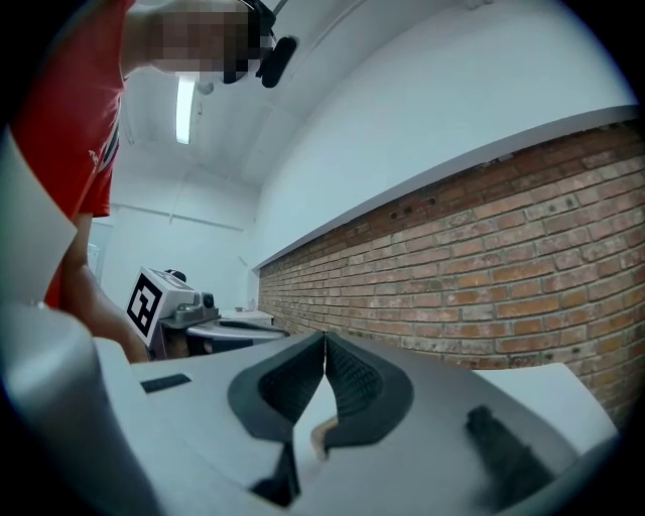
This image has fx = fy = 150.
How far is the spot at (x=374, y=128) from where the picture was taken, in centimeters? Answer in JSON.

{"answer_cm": 70.0}

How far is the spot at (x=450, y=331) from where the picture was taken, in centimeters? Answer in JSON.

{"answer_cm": 44.3}

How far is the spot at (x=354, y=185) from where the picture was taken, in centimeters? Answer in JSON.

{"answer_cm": 77.4}

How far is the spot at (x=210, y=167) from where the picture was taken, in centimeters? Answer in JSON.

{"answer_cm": 231.2}

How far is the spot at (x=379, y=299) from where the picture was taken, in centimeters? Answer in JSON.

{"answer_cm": 72.0}

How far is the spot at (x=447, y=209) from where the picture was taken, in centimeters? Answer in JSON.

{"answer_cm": 51.7}

